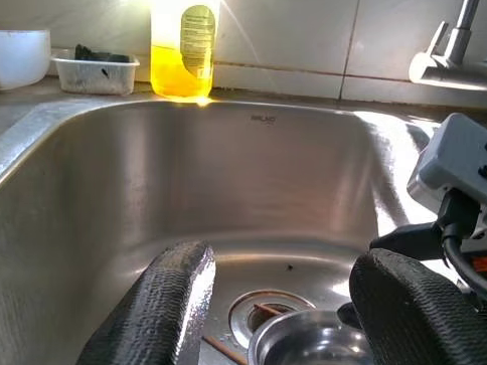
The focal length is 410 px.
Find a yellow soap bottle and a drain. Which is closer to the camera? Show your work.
Yellow soap bottle: at (184, 7), depth ≈ 41.1 cm
Drain: at (258, 306), depth ≈ 46.6 cm
Compare the depths: 41.1 < 46.6
Closer to the camera: yellow soap bottle
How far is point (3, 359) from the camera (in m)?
0.192
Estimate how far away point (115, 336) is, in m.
0.063
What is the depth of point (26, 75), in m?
0.389
